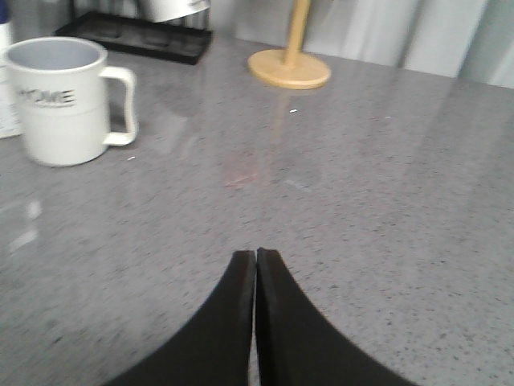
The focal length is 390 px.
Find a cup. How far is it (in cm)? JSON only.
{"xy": [58, 74], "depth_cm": 32.9}
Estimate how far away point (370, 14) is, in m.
0.70
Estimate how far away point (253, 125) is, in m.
0.50
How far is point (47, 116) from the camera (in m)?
0.35
